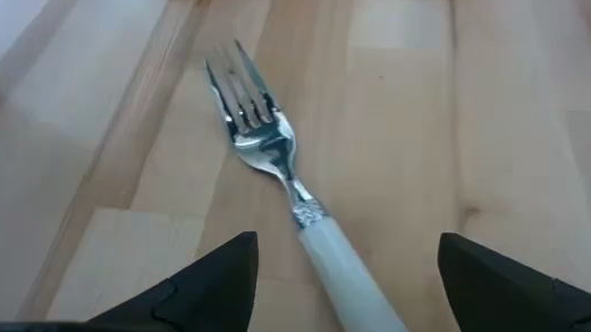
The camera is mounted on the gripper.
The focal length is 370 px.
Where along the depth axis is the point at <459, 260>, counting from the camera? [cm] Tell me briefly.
8.9cm from the camera.
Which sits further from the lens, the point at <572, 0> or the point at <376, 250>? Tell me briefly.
The point at <572, 0> is deeper.
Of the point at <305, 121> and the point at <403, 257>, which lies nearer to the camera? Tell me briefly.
That's the point at <403, 257>.
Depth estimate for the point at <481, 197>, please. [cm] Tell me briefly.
Its depth is about 12.8cm.
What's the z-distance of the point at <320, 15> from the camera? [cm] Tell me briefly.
The point at <320, 15> sits about 19.5cm away.
